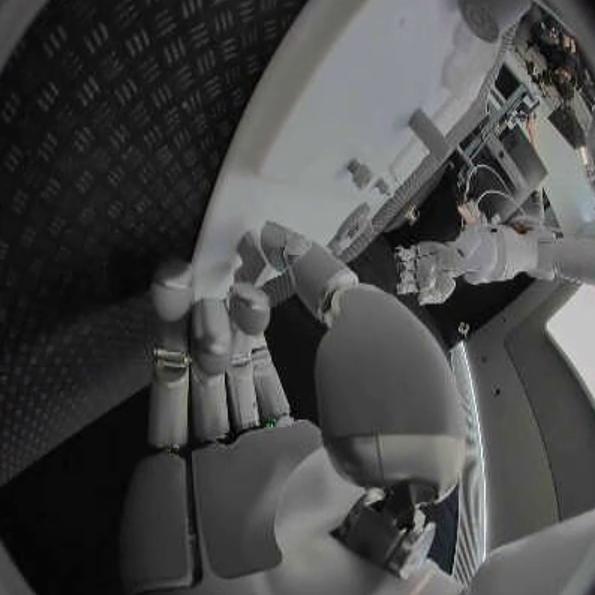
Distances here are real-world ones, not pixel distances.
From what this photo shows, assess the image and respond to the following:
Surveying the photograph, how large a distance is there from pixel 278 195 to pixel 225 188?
41mm

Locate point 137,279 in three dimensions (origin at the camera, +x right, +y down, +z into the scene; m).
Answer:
(-0.081, -0.008, 0.083)

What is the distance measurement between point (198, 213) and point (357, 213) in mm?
222

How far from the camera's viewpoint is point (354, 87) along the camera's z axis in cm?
6.6

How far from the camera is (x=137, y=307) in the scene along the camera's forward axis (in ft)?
0.313

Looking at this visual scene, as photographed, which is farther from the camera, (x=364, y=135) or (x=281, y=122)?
(x=364, y=135)

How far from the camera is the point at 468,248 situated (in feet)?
0.965

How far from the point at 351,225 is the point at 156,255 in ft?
0.778

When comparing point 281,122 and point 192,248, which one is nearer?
point 281,122

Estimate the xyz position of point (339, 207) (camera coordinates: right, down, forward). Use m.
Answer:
(0.047, -0.080, 0.214)

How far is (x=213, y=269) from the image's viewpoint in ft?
0.415

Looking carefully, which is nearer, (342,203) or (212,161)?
(212,161)

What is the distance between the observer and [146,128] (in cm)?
4.5

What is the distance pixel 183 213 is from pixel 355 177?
98 mm

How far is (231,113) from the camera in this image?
0.211 feet

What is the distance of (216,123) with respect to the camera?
0.063 metres

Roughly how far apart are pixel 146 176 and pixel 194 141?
0.068 ft

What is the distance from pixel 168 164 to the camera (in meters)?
0.060

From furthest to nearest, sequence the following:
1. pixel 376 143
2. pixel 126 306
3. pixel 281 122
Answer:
pixel 376 143
pixel 126 306
pixel 281 122

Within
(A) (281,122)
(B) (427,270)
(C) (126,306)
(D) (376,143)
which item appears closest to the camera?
(A) (281,122)

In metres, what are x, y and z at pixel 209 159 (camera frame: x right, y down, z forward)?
(-0.037, -0.047, 0.073)

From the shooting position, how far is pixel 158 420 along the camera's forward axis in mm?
70

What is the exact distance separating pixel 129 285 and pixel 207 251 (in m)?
0.046
